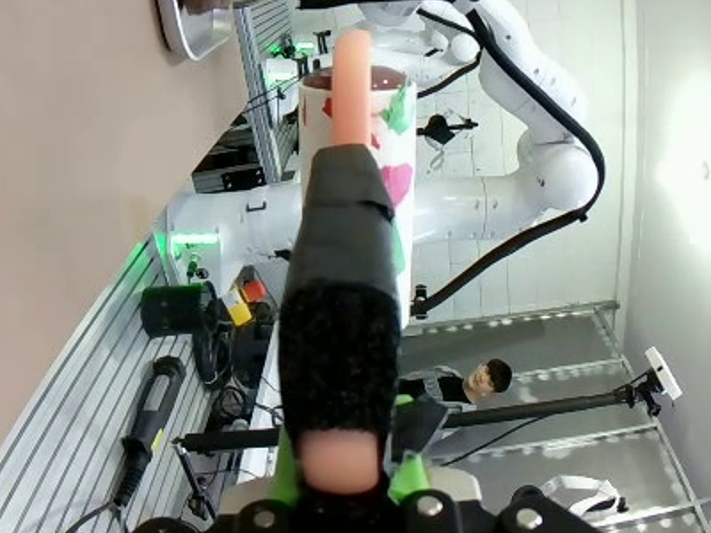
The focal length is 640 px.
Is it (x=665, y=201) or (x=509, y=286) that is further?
(x=509, y=286)

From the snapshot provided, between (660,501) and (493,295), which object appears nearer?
(660,501)

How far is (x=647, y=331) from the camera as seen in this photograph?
13.637 feet

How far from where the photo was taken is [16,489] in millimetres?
552

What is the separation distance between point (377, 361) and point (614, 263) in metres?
4.94

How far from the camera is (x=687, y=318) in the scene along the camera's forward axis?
11.377 feet

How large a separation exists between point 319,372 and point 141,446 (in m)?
0.82

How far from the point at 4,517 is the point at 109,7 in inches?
20.01

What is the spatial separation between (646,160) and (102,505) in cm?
405.3

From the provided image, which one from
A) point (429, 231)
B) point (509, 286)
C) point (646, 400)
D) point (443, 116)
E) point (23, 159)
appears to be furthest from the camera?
point (509, 286)

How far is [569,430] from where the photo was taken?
11.610 ft

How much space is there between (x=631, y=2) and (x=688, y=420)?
2.71 meters

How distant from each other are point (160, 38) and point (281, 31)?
2.12 metres

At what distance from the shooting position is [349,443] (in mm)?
104

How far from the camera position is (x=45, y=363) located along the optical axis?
0.42 metres

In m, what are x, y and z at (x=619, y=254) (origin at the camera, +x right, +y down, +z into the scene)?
(2.004, -0.092, 4.591)

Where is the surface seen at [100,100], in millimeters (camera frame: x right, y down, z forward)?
(-234, -153, 544)

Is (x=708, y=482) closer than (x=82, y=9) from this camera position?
No

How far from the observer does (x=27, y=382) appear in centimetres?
39.2

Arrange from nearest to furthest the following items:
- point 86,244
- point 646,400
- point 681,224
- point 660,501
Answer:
point 86,244
point 646,400
point 660,501
point 681,224

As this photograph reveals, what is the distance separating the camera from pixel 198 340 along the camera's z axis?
1.11 meters

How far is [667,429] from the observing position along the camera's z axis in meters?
3.73

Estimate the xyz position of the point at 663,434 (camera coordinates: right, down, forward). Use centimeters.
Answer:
(184.9, 100.3, 345.4)
